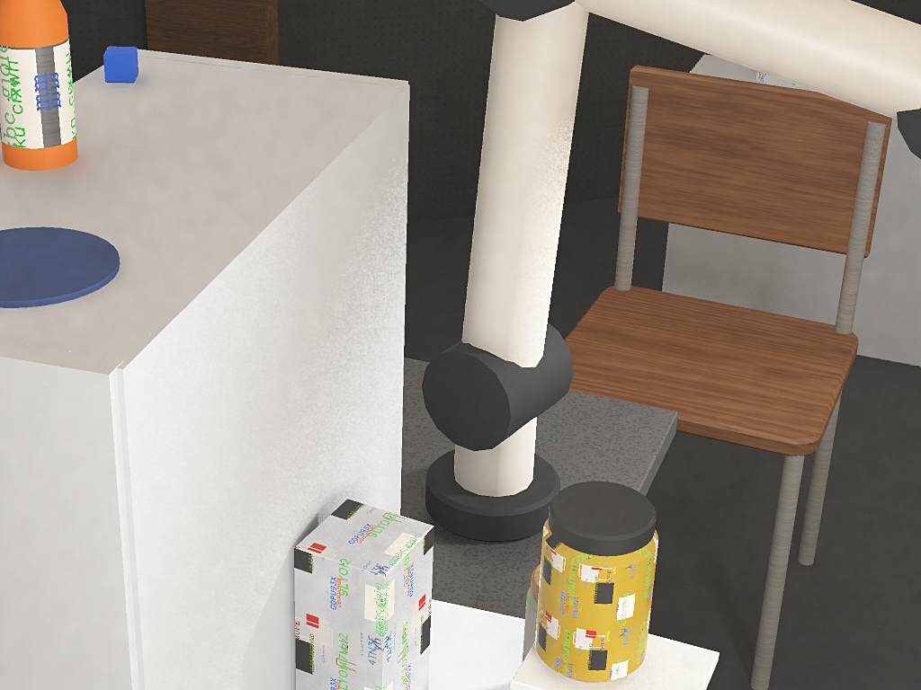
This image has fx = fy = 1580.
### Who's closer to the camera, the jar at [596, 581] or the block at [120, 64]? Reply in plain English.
The jar.

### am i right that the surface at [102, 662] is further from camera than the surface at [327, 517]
no

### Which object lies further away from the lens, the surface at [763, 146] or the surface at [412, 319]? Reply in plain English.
The surface at [412, 319].

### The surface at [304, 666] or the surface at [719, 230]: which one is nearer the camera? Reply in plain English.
Pretty sure it's the surface at [304, 666].

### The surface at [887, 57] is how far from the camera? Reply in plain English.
Roughly 121.1 cm from the viewpoint.

